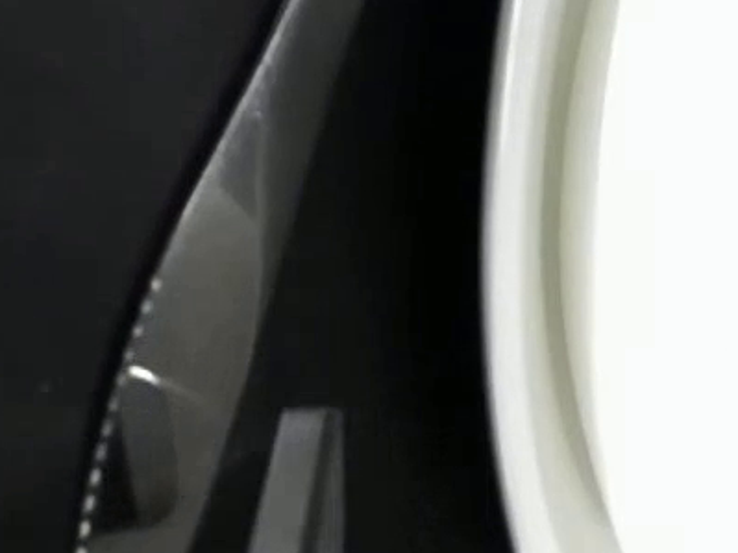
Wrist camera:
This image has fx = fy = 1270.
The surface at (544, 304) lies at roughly 18 centimetres from the camera.
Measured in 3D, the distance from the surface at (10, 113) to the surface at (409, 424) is 9 centimetres.
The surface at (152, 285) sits 15 centimetres from the camera.
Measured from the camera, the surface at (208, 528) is 16 centimetres away.
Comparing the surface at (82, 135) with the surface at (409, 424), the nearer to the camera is the surface at (82, 135).
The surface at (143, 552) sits 15 centimetres from the camera.
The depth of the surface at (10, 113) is 13 centimetres.
